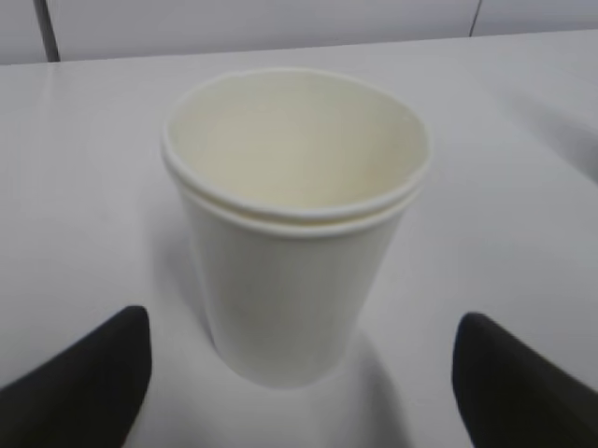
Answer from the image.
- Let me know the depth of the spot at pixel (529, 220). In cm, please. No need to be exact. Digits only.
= 24
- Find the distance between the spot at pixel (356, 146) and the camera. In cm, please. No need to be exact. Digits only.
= 15
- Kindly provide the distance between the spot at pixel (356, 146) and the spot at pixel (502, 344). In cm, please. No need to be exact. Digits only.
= 8
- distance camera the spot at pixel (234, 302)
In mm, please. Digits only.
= 128
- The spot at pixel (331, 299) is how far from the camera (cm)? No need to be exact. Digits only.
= 12
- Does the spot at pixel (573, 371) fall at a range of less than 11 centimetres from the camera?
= Nope.
